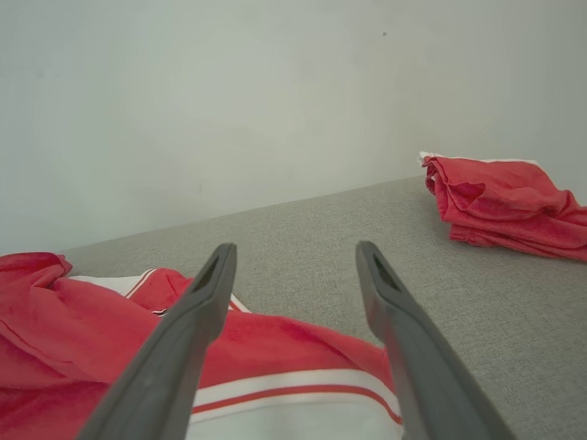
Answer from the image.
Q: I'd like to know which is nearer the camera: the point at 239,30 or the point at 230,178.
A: the point at 239,30
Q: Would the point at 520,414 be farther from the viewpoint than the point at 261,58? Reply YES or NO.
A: NO
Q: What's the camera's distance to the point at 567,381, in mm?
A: 157mm
